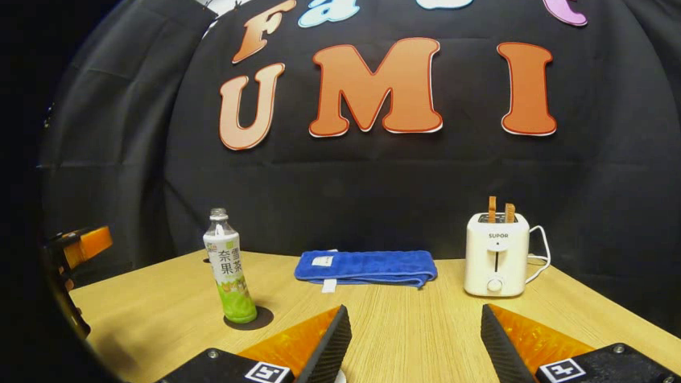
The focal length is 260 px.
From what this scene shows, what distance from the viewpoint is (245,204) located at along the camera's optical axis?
0.84 metres

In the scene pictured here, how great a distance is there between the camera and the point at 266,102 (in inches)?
30.33

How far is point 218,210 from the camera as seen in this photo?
37.7 centimetres

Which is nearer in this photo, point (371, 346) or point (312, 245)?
point (371, 346)

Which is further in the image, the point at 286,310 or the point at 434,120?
the point at 434,120

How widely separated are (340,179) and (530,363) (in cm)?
68.2

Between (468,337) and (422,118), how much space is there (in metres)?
0.58

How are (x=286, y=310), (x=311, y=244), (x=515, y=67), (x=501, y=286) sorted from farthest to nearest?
(x=311, y=244) > (x=515, y=67) > (x=286, y=310) > (x=501, y=286)

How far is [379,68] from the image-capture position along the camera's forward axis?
2.113 ft

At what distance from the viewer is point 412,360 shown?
247 mm

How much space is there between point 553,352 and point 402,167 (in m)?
0.63

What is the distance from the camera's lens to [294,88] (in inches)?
28.95

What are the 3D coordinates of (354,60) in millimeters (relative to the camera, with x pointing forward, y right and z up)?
(665, 15, 432)

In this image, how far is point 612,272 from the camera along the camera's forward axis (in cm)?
36.4

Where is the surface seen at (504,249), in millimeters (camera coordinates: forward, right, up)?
(365, 276, -114)

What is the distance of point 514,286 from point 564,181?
401 millimetres

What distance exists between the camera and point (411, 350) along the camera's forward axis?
0.889 ft

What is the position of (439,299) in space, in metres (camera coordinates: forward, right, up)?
(0.425, 0.179, -0.238)

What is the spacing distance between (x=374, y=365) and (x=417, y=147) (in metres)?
0.57

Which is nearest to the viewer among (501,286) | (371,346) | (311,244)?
(371,346)

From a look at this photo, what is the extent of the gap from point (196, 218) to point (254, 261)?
0.41 m

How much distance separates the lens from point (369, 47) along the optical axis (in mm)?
657
